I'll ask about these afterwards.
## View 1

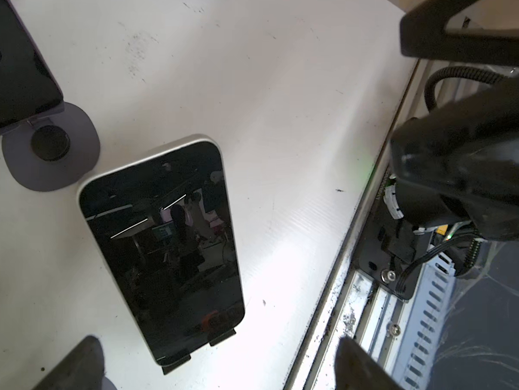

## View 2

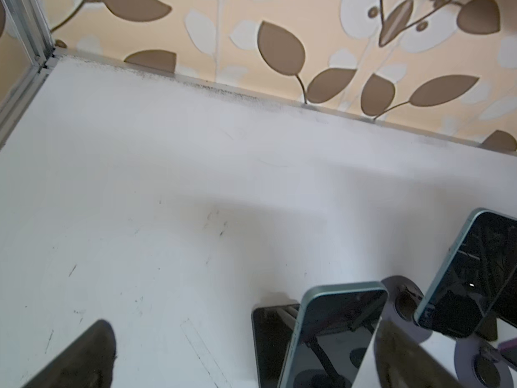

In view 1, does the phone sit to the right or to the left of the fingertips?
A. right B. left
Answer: B.
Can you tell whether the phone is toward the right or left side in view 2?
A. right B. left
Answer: A.
